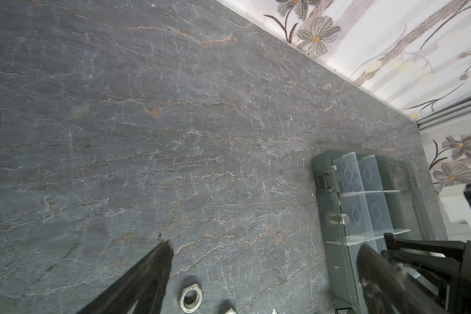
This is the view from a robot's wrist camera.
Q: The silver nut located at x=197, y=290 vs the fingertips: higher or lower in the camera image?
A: Lower.
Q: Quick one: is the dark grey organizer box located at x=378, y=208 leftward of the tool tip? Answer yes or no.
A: No.
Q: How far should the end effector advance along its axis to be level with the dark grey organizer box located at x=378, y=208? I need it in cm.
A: Approx. 21 cm.
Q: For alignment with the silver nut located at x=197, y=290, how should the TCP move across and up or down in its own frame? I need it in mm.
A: Left by 73 mm / down by 141 mm.
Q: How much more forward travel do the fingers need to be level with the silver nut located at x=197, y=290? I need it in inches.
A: Approx. 2 in.
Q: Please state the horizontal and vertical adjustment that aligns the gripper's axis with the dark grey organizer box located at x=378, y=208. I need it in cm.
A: Right by 23 cm / down by 18 cm.
